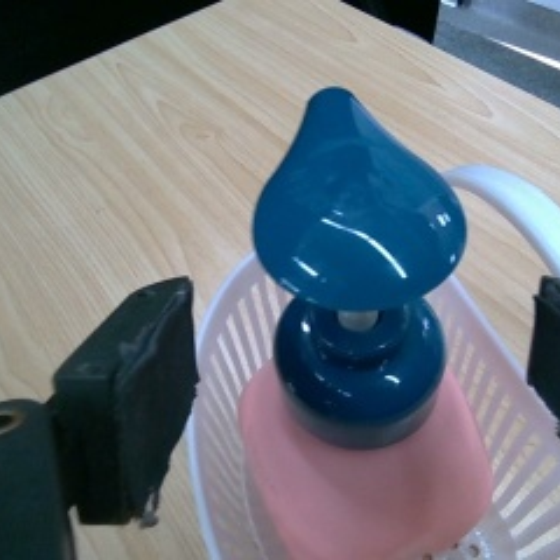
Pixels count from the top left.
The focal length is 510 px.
Input: Seen from the wrist camera, is moving the white slotted basket at [547, 519] toward the pink soap bottle a move to the right or to the left? Format: JSON
Output: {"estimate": "left"}
Input: Toward which side of the frame must the white slotted basket at [547, 519] be moved to get to the dark blue pump cap at [358, 215]? Say left or right. Format: JSON
Output: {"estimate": "left"}
Input: Is the dark blue pump cap at [358, 215] over 1 centimeter across? Format: JSON
Output: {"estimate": true}
Input: Thinking about the pink soap bottle, would the dark blue pump cap at [358, 215] need to go farther away from the camera or closer to the camera to end up in the same spot? Format: JSON
Output: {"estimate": "farther"}
Input: Measured from the camera, is the dark blue pump cap at [358, 215] farther or closer than the white slotted basket at [547, 519]? Format: JSON
Output: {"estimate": "closer"}
Input: Direction in the image for moving the pink soap bottle to the dark blue pump cap at [358, 215]? Answer up or down. Format: JSON
Output: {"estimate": "up"}
